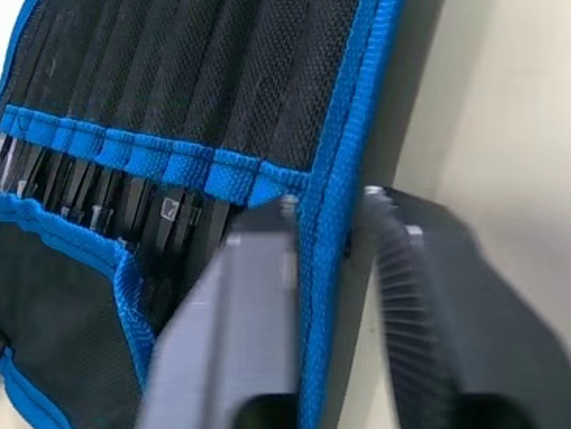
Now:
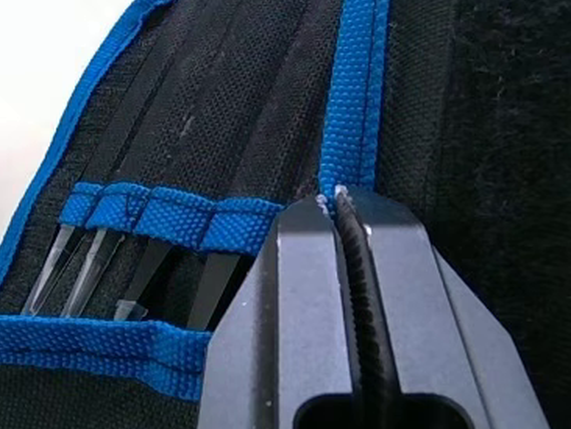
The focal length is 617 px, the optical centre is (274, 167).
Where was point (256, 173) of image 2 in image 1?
[105, 58]
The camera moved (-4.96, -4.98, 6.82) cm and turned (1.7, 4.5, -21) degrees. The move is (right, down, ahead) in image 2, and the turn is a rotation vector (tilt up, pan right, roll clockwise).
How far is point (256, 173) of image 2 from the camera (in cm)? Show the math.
In image 1: (105, 58)
Lens distortion: small
Without the rotation = (105, 58) rotated by (-1.7, -4.5, 21) degrees = (102, 11)
Shift in y = 11 - 173 = -162 px
Pixels from centre = 11 - 167 = -156 px
Depth = (focal length * move down - pixels from centre * move ahead) / shift = (617 * (-4.98) - (-156) * 6.82) / (-162) = (-3072.66 - (-1063.92)) / (-162) = -2008.74 / (-162) = 12.4 cm
